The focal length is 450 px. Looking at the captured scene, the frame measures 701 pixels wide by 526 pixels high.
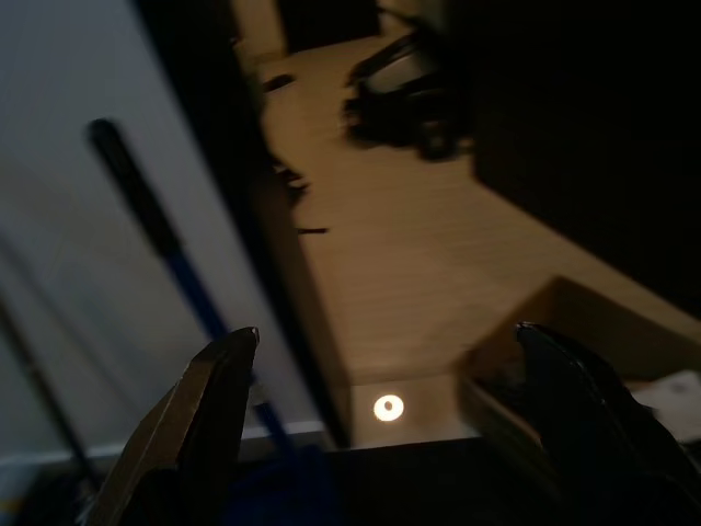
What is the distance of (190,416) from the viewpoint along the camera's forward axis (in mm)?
76

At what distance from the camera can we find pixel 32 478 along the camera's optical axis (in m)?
0.788

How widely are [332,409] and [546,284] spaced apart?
1.477 ft

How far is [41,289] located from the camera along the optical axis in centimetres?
49.3

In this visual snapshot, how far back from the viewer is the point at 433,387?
848 millimetres

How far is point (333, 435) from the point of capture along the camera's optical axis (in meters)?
0.764

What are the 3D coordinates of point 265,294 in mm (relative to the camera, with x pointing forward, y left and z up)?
(550, 105, -46)

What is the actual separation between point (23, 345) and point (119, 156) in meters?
0.376

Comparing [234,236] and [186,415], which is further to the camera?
[234,236]

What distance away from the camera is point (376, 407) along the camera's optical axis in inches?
33.33

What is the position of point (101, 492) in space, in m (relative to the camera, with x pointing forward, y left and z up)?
(0.065, 0.037, -0.035)

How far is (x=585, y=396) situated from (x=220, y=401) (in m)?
0.070

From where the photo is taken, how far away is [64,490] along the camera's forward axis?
79.7cm

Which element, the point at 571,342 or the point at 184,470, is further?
the point at 571,342

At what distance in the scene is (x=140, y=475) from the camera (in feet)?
0.219

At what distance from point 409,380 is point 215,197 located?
1.864 feet

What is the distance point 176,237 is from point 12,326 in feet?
1.074

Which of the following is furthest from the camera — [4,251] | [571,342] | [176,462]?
[4,251]

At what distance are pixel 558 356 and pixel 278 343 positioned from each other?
543 mm

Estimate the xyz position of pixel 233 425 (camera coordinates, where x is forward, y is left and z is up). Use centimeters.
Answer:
(9.3, 2.5, -3.6)

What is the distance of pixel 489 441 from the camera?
0.753m

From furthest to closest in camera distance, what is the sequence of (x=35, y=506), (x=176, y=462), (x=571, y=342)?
(x=35, y=506)
(x=571, y=342)
(x=176, y=462)

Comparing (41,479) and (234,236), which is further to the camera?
(41,479)
